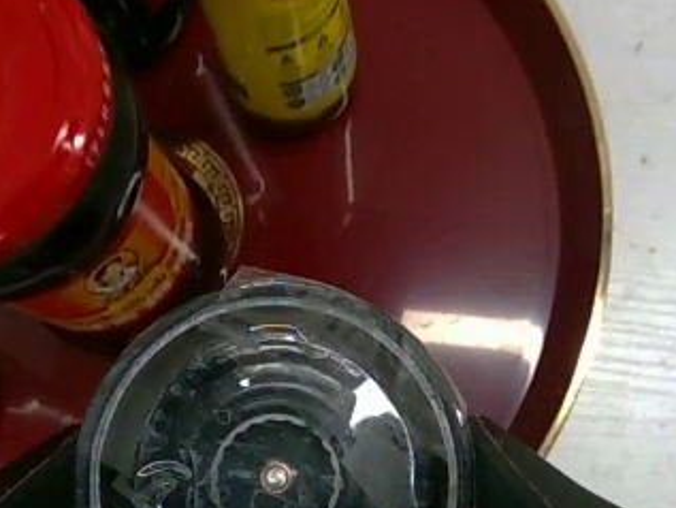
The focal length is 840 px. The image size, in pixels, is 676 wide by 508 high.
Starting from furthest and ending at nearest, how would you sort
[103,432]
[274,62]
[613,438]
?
[613,438], [274,62], [103,432]

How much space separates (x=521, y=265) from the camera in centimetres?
27.6

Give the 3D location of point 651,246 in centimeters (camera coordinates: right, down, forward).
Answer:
(10.3, -0.2, 28.0)

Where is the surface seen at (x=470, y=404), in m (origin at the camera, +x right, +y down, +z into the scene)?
(0.042, 0.048, 0.265)

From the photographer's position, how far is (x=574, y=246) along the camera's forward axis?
267 mm

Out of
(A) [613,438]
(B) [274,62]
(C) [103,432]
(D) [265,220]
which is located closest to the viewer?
(C) [103,432]

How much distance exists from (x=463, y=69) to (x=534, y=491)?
21.4 cm

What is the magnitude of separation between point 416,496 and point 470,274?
0.530ft

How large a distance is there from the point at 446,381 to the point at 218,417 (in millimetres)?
35

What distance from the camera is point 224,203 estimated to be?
28.8 cm

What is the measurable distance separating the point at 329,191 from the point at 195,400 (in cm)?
17.0

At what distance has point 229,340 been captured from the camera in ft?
0.415

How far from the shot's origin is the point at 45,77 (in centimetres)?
15.5

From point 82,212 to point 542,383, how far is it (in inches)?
6.10

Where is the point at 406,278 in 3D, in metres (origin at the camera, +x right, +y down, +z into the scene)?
(0.022, 0.008, 0.278)

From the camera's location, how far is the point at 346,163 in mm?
290

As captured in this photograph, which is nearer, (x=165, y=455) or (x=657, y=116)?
(x=165, y=455)

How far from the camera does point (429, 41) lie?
11.77 inches

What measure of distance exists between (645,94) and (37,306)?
21.2 cm

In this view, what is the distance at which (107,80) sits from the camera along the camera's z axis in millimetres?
159

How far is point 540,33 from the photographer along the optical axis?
0.281 meters

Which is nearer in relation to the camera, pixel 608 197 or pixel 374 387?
pixel 374 387

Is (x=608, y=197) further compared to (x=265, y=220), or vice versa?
(x=265, y=220)
